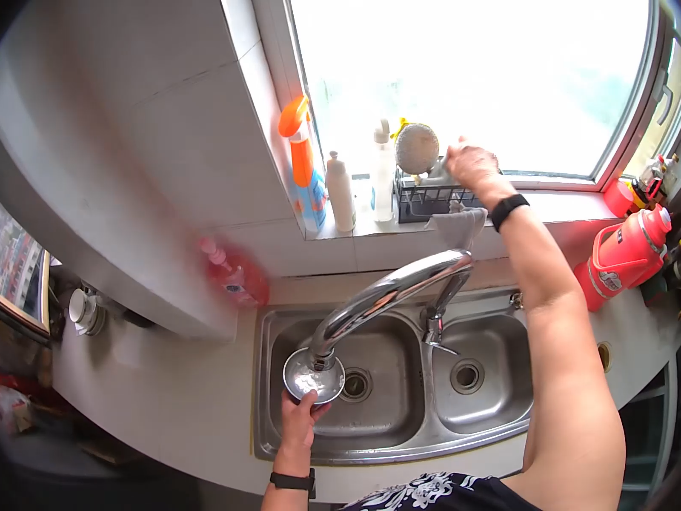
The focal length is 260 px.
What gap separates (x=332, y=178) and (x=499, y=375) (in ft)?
2.444

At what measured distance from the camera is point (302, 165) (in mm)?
417

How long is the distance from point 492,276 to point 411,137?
0.435 m

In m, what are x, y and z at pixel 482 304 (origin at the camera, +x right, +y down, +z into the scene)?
(0.391, 0.139, 0.644)

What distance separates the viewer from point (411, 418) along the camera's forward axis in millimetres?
603

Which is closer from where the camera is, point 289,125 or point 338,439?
point 289,125

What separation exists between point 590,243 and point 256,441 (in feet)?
3.471

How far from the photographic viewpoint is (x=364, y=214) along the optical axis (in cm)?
57.3

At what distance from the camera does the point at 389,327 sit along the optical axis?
77.3cm

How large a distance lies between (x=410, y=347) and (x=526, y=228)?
20.79 inches

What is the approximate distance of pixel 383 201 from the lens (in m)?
0.484

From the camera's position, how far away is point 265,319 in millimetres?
648

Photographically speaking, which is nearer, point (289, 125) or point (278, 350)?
point (289, 125)

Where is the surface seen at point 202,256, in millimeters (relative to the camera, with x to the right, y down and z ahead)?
(-302, 5, 521)

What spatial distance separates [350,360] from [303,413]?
391 millimetres

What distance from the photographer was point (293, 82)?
35.5cm

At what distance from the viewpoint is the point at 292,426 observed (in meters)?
0.371

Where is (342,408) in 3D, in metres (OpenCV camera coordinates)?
(0.003, 0.458, 0.691)

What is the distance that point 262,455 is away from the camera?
46.3 cm

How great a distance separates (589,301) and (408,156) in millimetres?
766
